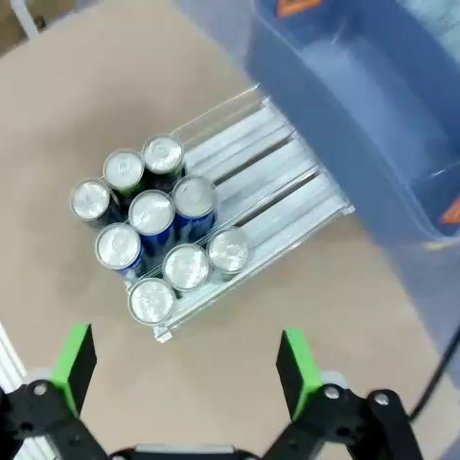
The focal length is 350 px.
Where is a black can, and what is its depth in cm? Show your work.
Position in the image: (95, 205)
Opposite edges: (75, 214), (113, 195)
Apparent size = sqrt((113 - 75)^2 + (214 - 195)^2) = 42 px
True size: about 5.3 cm
Distance = focal length * true size / apparent size = 350 * 5.3 / 42 = 44.2 cm
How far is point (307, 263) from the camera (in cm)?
50.9
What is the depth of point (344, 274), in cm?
50.3
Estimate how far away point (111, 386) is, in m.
0.48
